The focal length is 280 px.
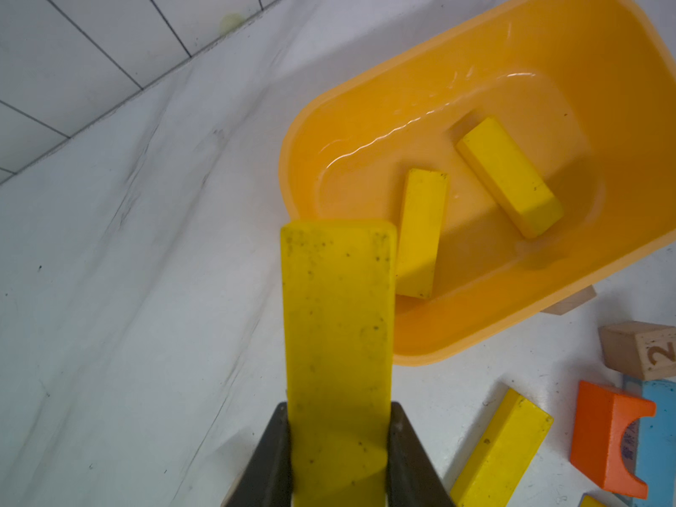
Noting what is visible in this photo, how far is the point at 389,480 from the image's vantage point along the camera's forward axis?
8.0 centimetres

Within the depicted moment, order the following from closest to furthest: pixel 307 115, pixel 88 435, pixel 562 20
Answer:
1. pixel 307 115
2. pixel 562 20
3. pixel 88 435

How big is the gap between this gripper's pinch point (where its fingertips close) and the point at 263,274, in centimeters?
15.0

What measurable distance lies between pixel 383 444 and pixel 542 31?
0.876 ft

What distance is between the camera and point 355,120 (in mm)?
201

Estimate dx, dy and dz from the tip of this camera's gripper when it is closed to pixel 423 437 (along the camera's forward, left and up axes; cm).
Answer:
(12.7, -6.8, -8.3)

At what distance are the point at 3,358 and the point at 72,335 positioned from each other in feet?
0.192

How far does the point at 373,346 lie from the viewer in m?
0.073

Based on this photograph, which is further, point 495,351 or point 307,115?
point 495,351

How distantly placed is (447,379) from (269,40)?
11.81 inches

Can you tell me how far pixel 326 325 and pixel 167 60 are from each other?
286 mm

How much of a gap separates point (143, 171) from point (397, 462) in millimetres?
267

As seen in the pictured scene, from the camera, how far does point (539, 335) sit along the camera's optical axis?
226 millimetres

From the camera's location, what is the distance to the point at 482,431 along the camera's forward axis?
222 millimetres

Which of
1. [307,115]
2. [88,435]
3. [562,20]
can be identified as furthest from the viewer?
[88,435]

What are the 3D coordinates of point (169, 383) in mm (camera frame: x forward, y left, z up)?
(224, 134, -97)

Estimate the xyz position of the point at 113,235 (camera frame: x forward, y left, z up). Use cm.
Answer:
(23.2, 18.6, 1.4)

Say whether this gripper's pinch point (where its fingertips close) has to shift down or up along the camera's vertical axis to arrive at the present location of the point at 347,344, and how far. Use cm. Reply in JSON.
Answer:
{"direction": "up", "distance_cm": 2.9}

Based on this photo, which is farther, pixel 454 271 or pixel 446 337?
pixel 454 271

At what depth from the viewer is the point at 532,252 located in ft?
0.740

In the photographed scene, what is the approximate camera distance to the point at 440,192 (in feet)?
0.701

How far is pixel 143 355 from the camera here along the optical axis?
22.5 centimetres

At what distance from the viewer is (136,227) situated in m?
0.232

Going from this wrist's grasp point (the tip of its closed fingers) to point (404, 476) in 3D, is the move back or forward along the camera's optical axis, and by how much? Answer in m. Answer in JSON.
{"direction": "back", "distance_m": 0.028}

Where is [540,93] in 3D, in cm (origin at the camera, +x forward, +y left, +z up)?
(23.5, -16.5, 12.3)

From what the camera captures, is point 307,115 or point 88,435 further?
point 88,435

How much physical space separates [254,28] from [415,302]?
0.836 feet
